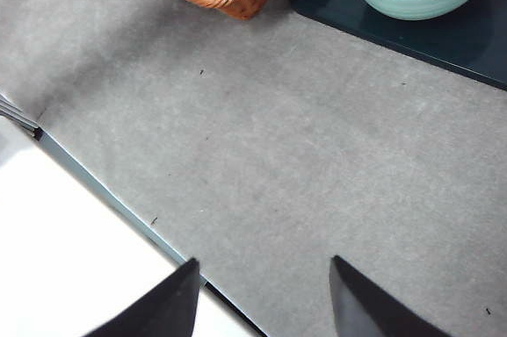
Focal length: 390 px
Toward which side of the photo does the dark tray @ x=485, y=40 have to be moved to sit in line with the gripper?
Left

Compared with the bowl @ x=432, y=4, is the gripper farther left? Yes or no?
Yes

